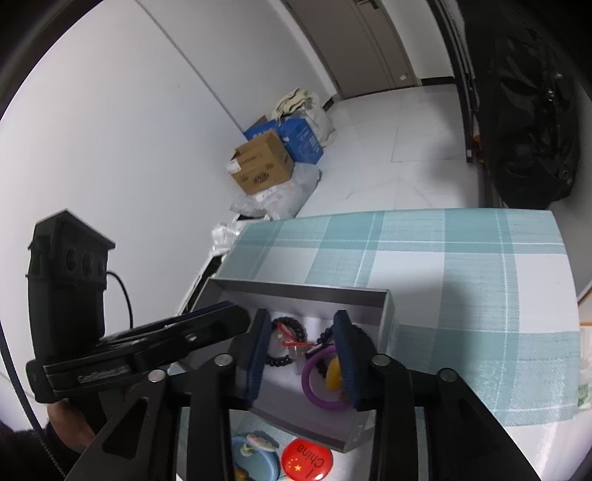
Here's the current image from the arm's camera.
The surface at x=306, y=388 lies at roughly 15.4 centimeters from the camera.
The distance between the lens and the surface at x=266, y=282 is 18.0 centimeters.
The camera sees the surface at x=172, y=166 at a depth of 85.2 centimeters.
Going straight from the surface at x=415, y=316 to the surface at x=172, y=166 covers 106.3 centimeters.
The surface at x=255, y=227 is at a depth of 35.7 centimeters.
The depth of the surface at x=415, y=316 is 16.6 centimeters.
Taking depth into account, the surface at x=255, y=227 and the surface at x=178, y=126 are 89.1 centimeters apart.
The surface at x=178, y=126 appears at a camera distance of 83.0 centimeters.
